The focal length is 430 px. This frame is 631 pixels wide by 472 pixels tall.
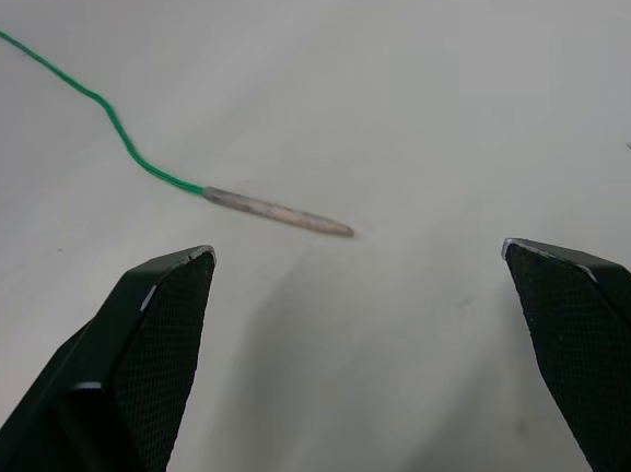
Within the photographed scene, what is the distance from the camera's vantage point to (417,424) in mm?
103

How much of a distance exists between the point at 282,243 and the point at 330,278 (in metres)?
0.020

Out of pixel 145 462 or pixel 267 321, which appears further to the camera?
pixel 267 321

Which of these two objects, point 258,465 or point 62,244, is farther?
point 62,244

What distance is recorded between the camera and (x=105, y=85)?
17.7 cm

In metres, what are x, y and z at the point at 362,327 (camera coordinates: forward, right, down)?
(0.117, 0.013, 0.025)

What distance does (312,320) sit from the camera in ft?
0.394

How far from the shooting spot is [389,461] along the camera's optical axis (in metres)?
0.100

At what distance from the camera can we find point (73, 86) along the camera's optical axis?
0.589ft

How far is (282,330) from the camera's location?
0.390 ft

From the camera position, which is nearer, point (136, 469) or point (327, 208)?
point (136, 469)

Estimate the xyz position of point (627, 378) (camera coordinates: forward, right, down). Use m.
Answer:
(0.062, 0.046, 0.021)

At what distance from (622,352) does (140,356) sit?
71mm

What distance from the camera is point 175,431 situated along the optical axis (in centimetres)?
7.9

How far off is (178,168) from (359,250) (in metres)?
0.071

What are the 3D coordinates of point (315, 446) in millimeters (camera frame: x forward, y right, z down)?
(103, 0, 50)

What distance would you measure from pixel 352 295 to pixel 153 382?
0.218 ft

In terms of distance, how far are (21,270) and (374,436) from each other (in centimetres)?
12.2

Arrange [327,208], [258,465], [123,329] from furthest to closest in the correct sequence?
1. [327,208]
2. [258,465]
3. [123,329]

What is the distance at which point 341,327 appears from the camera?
0.388 feet

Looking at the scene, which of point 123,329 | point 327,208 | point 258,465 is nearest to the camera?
point 123,329

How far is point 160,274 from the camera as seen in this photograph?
2.90 inches

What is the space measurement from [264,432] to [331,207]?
0.068 metres
